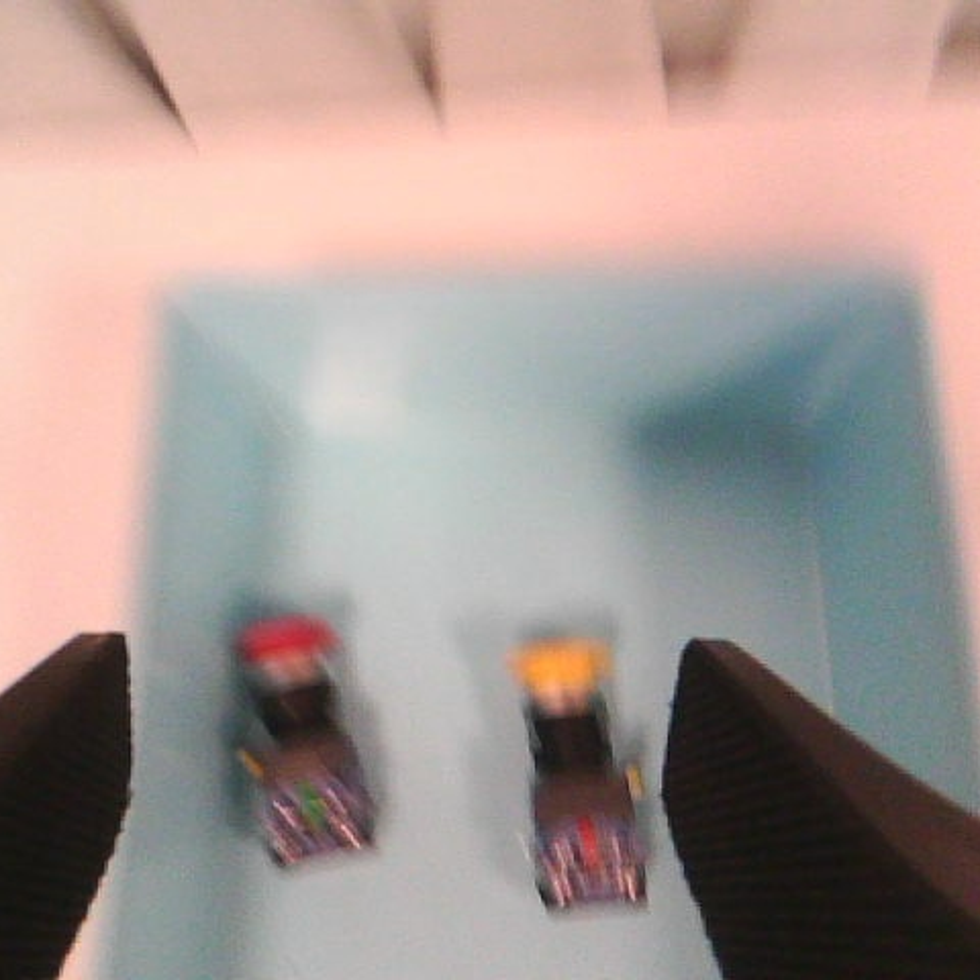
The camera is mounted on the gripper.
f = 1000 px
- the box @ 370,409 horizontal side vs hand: left
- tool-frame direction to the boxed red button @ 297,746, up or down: down
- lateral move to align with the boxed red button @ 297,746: 38 mm to the left
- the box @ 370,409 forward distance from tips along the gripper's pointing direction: 287 mm
